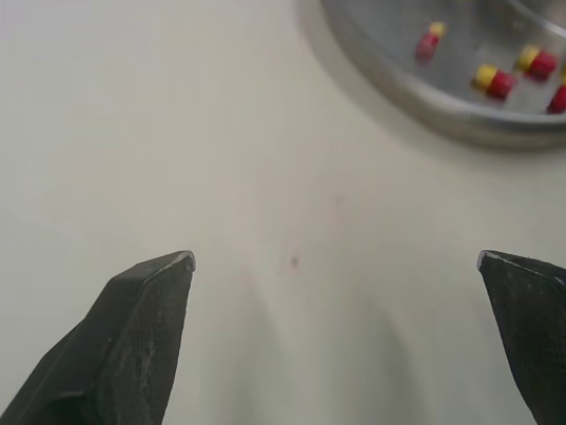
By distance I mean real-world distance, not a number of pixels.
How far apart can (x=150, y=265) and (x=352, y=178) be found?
0.084 meters

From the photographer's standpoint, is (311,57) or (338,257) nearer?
(338,257)

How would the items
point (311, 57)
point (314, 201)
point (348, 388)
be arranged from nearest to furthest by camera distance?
point (348, 388), point (314, 201), point (311, 57)

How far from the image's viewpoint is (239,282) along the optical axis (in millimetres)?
130

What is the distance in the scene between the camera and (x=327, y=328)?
0.122m

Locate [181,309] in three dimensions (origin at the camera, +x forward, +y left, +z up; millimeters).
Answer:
(98, 24, -23)

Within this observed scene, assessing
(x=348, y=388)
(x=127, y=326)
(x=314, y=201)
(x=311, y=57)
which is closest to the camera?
(x=127, y=326)

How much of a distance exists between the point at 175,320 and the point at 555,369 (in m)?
0.075

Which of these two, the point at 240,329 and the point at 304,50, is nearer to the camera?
the point at 240,329

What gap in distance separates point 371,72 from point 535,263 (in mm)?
113

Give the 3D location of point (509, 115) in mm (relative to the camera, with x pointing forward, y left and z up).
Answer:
(146, -82, 35)

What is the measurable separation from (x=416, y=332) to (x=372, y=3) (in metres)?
0.163

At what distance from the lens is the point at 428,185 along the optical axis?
148mm

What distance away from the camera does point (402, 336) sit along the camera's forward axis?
0.120m

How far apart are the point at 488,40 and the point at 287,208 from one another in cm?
13.6

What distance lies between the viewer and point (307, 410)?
11.1 centimetres

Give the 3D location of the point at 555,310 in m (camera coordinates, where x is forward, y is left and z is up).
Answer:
(0.070, -0.048, -0.017)

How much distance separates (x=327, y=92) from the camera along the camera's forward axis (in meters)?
0.172

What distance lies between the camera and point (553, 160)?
155 millimetres

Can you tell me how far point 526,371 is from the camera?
78 mm

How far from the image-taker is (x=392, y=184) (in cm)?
14.9

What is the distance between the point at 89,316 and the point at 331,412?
7.3cm
